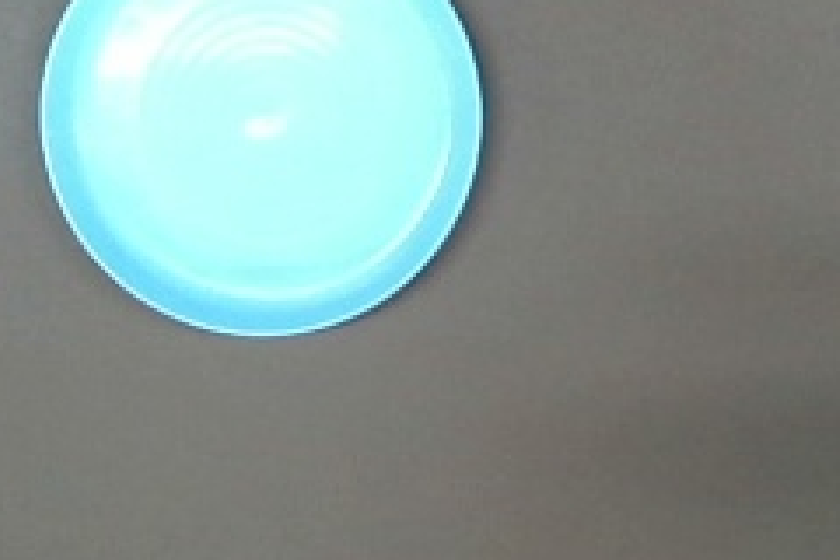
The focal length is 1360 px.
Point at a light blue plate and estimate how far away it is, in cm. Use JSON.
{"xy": [257, 68], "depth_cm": 57.9}
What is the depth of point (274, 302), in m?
0.583
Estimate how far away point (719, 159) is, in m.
0.596
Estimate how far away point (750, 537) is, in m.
0.606
